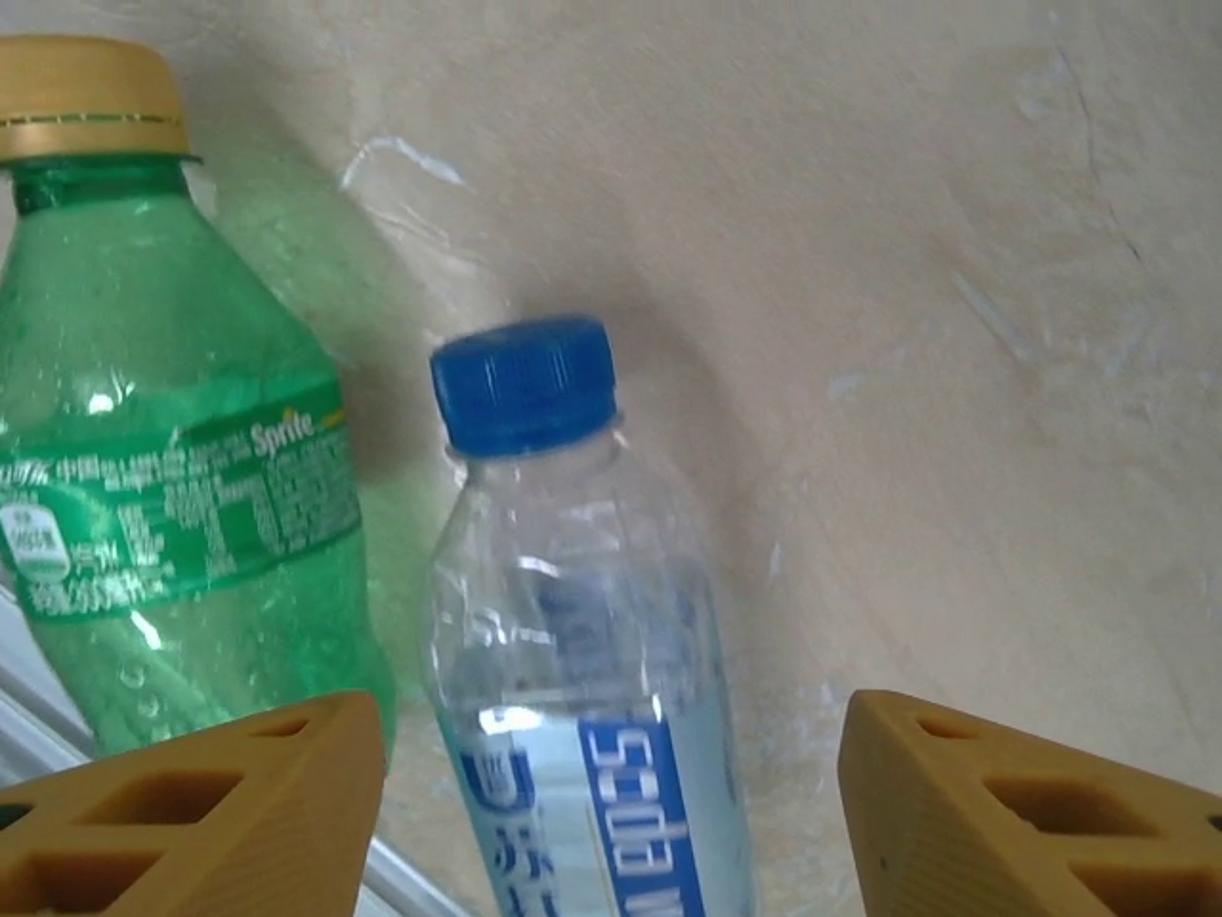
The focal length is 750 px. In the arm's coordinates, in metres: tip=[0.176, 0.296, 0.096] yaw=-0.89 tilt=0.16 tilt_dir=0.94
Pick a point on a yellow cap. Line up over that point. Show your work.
Yellow cap: pixel (79, 96)
Spot straight below the gripper: (623, 579)
Gap right in the image ≈ -0.084 m
Gap up in the image ≈ 0.079 m
Image right, in the arm's axes = (cos(yaw), sin(yaw)) = (cos(-0.89), sin(-0.89)) = (0.629, -0.777)
Image up, in the arm's axes = (-sin(yaw), cos(yaw)) = (0.777, 0.629)
Move = gap right × image right + gap up × image up = -0.084 × (0.629, -0.777) + 0.079 × (0.777, 0.629) = (0.009, 0.115) m
Goal = tip + move = (0.176, 0.296) + (0.009, 0.115) = (0.185, 0.411) m
Length of the move = √(0.009² + 0.115²) = 0.115 m
Already lined up (within 0.02 m)? 0.115 ≥ 0.02, so no
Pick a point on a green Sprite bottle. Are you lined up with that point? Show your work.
Green Sprite bottle: pixel (184, 549)
Spot straight below the gripper: (623, 579)
Gap right in the image ≈ -0.071 m
Gap up in the image ≈ 0.009 m
Image right, in the arm's axes = (cos(yaw), sin(yaw)) = (cos(-0.89), sin(-0.89)) = (0.629, -0.777)
Image up, in the arm's axes = (-sin(yaw), cos(yaw)) = (0.777, 0.629)
Move = gap right × image right + gap up × image up = -0.071 × (0.629, -0.777) + 0.009 × (0.777, 0.629) = (-0.038, 0.061) m
Goal = tip + move = (0.176, 0.296) + (-0.038, 0.061) = (0.138, 0.357) m
Length of the move = √((-0.038)² + 0.061²) = 0.072 m
Lined up (within 0.02 m)? 0.072 ≥ 0.02, so no
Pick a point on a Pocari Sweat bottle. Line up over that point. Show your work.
Pocari Sweat bottle: pixel (575, 654)
Spot straight below the gripper: (623, 579)
Gap right in the image ≈ -0.007 m
Gap up in the image ≈ -0.011 m
Image right, in the arm's axes = (cos(yaw), sin(yaw)) = (cos(-0.89), sin(-0.89)) = (0.629, -0.777)
Image up, in the arm's axes = (-sin(yaw), cos(yaw)) = (0.777, 0.629)
Move = gap right × image right + gap up × image up = -0.007 × (0.629, -0.777) + (-0.011) × (0.777, 0.629) = (-0.013, -0.001) m
Goal = tip + move = (0.176, 0.296) + (-0.013, -0.001) = (0.163, 0.295) m
Length of the move = √((-0.013)² + (-0.001)²) = 0.013 m
Already lined up (within 0.02 m)? 0.013 < 0.02, so yes
